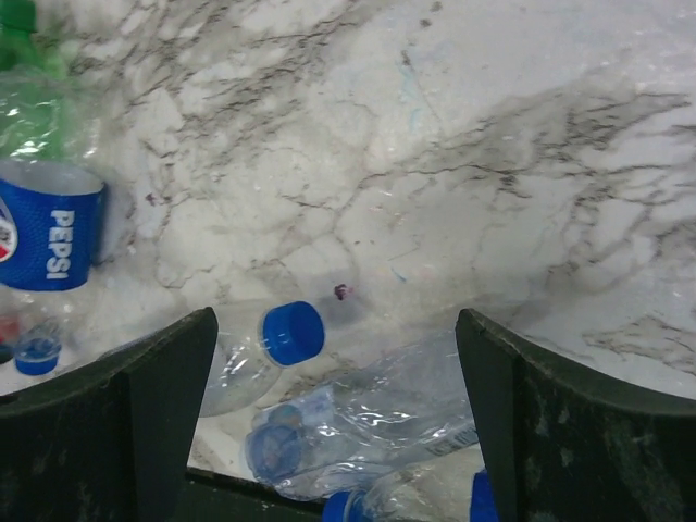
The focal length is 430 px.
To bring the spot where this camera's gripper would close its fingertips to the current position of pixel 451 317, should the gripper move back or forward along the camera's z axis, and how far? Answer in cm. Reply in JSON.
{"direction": "forward", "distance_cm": 6.3}

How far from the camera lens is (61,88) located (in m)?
0.273

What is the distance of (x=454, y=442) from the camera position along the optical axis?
0.213 m

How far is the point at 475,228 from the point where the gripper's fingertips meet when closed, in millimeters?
87

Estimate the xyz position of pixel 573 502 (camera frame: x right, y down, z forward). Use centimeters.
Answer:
(3.9, 4.1, 7.3)

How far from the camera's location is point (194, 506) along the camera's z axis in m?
0.346

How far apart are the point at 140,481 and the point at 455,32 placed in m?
0.196

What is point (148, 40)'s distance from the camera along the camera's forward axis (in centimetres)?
25.9

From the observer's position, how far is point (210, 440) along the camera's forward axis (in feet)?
1.040

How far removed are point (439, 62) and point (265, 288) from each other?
0.157 m

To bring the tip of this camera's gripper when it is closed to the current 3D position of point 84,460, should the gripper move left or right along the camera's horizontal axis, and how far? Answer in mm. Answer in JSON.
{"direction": "left", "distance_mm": 43}

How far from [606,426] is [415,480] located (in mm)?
207

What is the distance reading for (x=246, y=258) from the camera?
262 mm

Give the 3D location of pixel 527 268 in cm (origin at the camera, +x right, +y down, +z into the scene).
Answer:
(7.9, 0.2, 19.1)

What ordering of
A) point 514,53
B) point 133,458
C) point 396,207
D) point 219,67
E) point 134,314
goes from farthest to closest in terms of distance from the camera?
1. point 134,314
2. point 219,67
3. point 396,207
4. point 514,53
5. point 133,458

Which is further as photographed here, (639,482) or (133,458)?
(133,458)

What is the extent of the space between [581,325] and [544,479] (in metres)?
0.123

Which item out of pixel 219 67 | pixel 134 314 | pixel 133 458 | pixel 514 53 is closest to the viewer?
pixel 133 458

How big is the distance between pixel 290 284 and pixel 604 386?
0.192 m

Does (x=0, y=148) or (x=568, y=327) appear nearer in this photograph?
(x=568, y=327)

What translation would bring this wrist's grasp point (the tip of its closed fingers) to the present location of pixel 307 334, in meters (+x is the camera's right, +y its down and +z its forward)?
(-0.016, 0.015, 0.064)

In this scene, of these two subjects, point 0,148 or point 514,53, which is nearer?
point 514,53

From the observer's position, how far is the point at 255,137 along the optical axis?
240mm

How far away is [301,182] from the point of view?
0.765ft

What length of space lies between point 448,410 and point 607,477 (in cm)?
16.5

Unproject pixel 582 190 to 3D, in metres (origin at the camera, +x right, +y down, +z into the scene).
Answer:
(0.095, -0.030, 0.174)

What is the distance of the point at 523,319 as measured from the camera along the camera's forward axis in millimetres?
197
